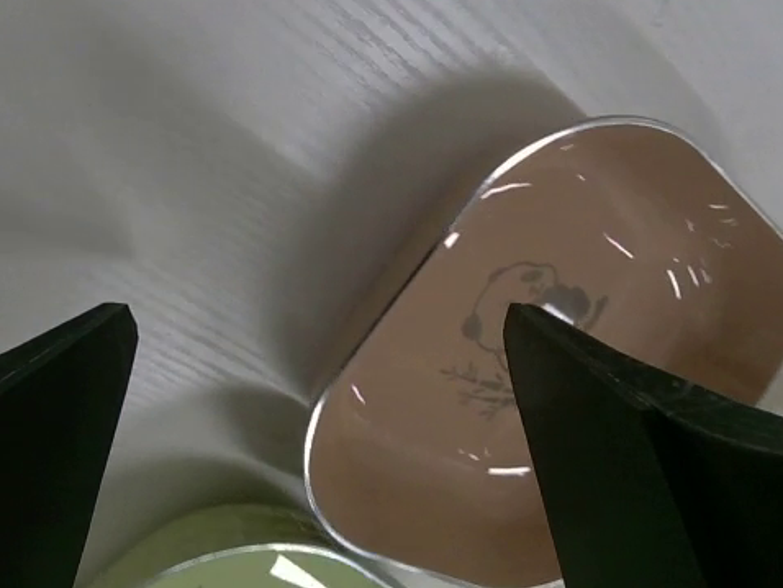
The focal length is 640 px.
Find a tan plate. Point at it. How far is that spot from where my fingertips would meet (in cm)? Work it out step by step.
Where the fingertips would meet: at (316, 316), depth ~ 14.9 cm
Tan plate: at (608, 225), depth ~ 19.9 cm
Forward = object depth - fingertip depth = 19.9 - 14.9 = 5.0 cm
Right of the fingertips ~ 8.9 cm
Down from the fingertips ~ -2.3 cm
Distance = sqrt(forward**2 + right**2 + down**2) = sqrt(5.0**2 + 8.9**2 + (-2.3)**2) = 10.5 cm
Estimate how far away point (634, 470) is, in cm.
8.7
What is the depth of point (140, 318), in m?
0.171
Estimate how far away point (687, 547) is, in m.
0.074
